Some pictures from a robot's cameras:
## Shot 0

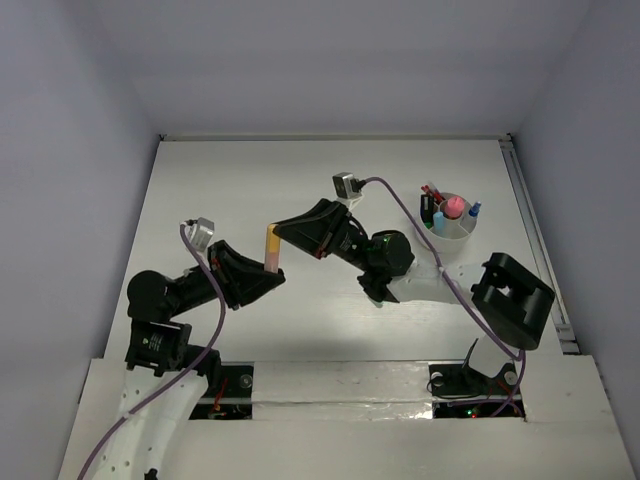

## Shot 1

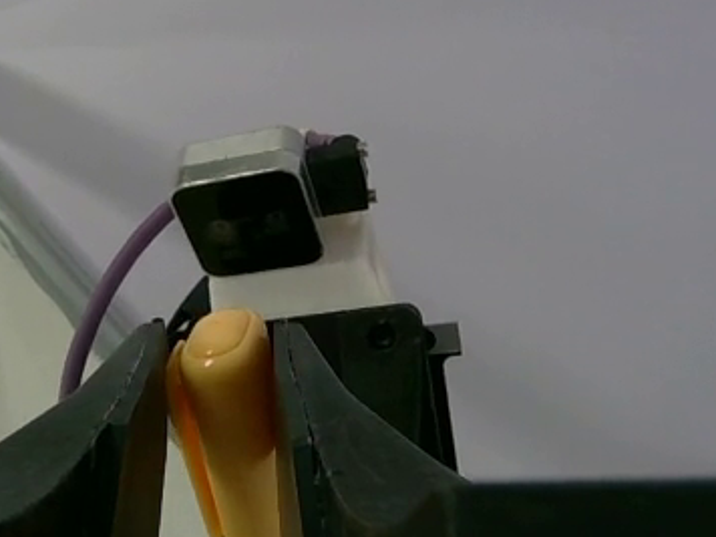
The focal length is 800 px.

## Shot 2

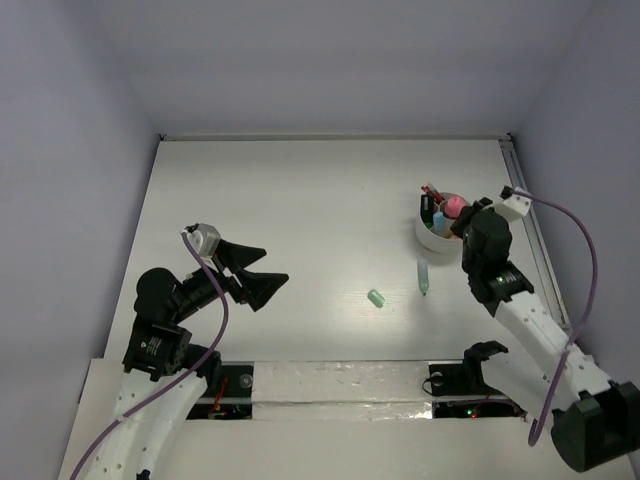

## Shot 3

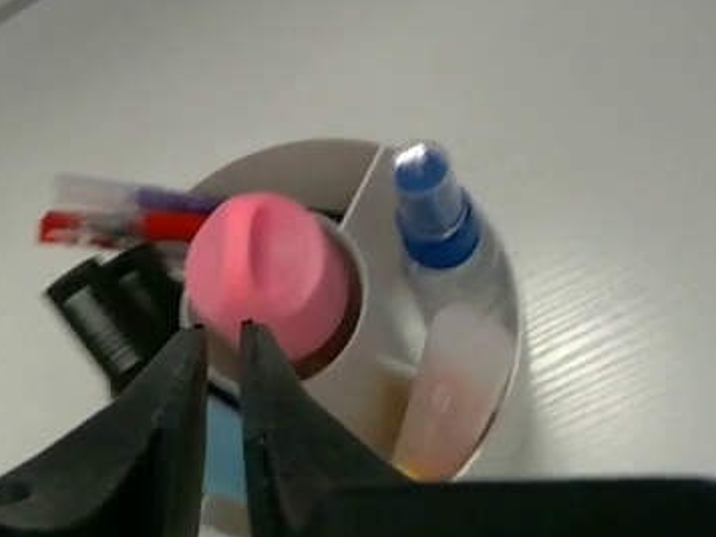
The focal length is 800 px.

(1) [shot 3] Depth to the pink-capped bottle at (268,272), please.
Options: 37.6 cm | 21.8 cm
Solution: 21.8 cm
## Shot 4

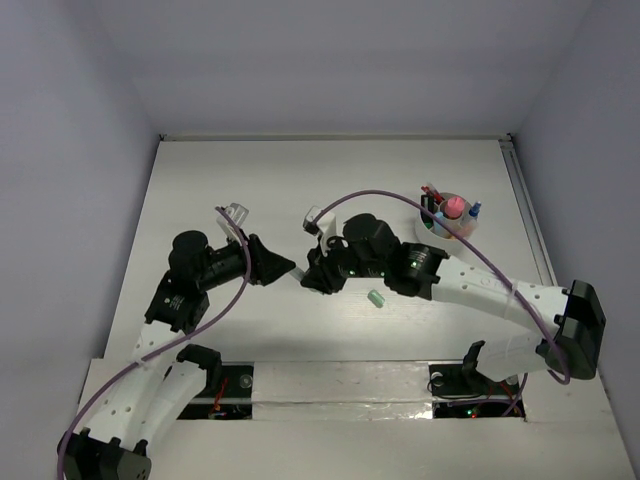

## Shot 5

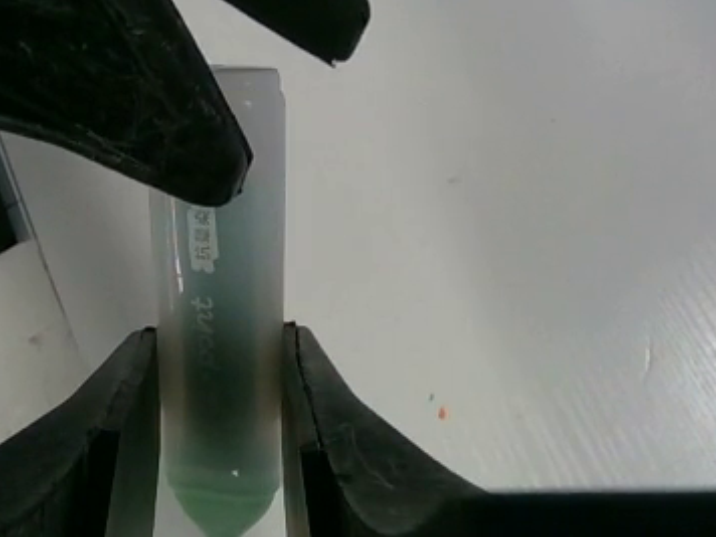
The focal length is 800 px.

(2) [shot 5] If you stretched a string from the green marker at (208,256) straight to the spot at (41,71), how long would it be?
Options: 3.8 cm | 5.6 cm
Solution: 3.8 cm
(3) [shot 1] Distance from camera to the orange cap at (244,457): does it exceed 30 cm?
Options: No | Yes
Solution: No
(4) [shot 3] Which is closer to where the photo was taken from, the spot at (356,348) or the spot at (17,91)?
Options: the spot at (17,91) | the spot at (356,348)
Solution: the spot at (356,348)
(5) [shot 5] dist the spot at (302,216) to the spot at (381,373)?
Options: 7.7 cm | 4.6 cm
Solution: 7.7 cm
